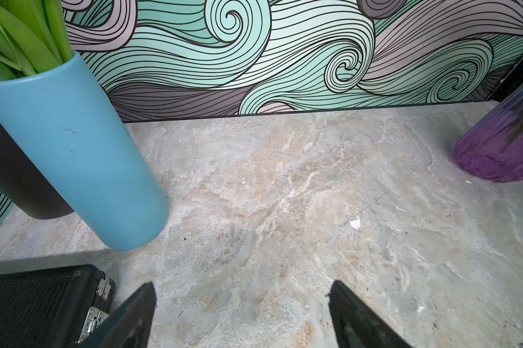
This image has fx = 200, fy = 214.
Looking down the gripper's axis, how far ahead of the tips is the matt black vase?
A: 11 centimeters
B: 42 centimeters
C: 17 centimeters
D: 27 centimeters
C
With respect to the gripper, is the matt black vase located on the left or on the right?
A: right
B: left
B
